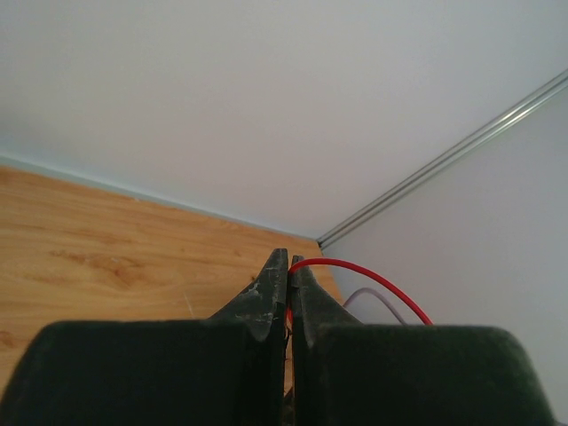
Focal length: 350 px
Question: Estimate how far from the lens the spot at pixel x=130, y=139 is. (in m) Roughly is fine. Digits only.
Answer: 0.54

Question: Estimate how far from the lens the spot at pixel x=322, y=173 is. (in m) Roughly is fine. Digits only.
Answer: 0.84

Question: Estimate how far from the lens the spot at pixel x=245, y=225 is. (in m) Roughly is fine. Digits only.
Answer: 0.85

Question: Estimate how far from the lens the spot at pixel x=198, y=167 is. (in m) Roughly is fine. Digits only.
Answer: 0.66

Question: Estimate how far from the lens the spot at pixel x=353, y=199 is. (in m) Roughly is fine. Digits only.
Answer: 1.02

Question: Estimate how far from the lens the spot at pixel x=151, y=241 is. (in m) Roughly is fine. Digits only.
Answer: 0.59

